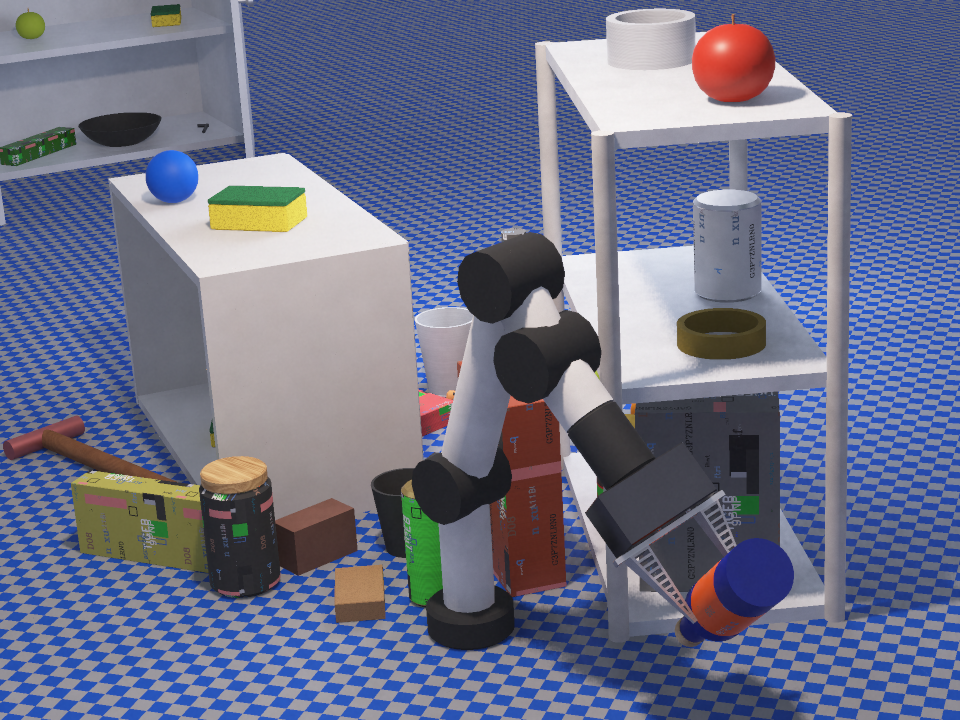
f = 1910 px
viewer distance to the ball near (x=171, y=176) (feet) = 8
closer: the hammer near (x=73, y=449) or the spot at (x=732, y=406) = spot at (x=732, y=406)
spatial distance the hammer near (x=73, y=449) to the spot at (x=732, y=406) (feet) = 3
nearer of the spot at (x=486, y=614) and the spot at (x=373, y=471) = spot at (x=486, y=614)
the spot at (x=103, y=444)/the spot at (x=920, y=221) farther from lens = spot at (x=920, y=221)
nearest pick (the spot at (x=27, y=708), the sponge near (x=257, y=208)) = spot at (x=27, y=708)
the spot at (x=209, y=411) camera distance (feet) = 8
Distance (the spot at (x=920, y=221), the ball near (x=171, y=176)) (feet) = 5
